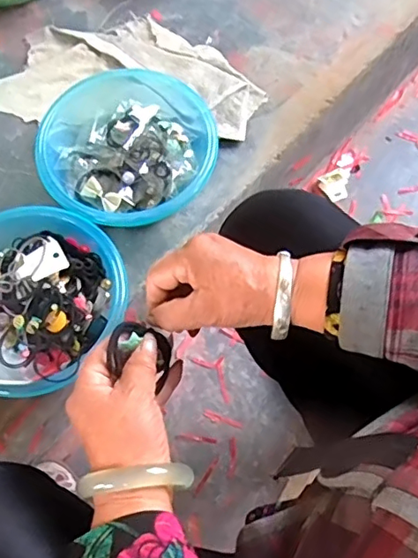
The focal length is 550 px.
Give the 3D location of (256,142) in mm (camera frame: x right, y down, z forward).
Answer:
(66, -192, 792)

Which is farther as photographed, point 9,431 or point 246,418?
point 246,418

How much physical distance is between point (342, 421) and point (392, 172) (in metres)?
0.60

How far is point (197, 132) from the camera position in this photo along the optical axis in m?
0.76

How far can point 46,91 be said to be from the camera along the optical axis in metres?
0.82

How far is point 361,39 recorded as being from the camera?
2.825ft

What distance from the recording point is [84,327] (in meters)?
0.63

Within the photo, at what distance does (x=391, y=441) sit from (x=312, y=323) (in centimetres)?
10.0

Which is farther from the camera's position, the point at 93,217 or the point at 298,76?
the point at 298,76

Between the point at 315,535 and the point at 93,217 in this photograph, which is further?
the point at 93,217

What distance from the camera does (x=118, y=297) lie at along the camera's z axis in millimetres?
648

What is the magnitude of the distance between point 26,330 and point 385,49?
2.202 feet

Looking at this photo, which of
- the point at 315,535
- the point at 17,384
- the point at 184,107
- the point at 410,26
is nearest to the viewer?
the point at 315,535

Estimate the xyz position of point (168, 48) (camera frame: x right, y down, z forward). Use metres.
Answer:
(-0.062, -0.351, 0.855)

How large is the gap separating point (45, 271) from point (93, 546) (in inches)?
15.05

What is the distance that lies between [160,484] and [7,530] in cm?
10.1

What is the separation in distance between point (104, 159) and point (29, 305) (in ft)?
0.70

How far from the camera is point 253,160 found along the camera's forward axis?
0.78m

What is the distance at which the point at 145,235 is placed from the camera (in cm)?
72.9

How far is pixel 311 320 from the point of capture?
37.9 centimetres

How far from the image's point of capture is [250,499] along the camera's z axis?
2.496 feet

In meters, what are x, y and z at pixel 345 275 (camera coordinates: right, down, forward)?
(0.089, -0.002, 0.367)

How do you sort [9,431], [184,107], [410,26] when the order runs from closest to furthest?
1. [9,431]
2. [184,107]
3. [410,26]
